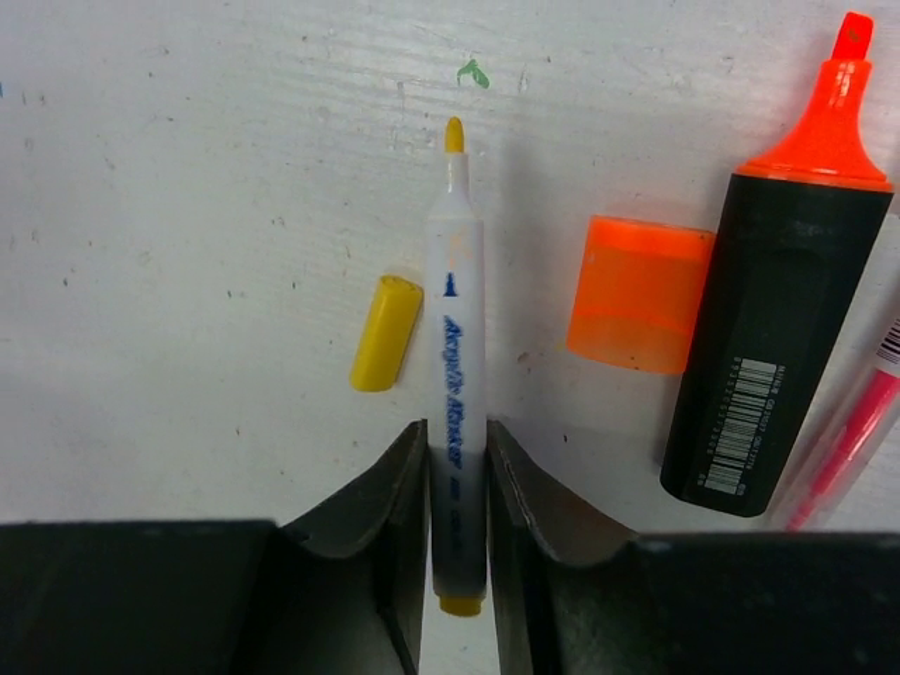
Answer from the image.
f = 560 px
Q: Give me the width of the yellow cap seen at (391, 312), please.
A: 12 millimetres
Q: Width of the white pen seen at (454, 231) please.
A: 11 millimetres
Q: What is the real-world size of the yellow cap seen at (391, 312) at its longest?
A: 32 millimetres
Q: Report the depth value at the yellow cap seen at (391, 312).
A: 144 millimetres
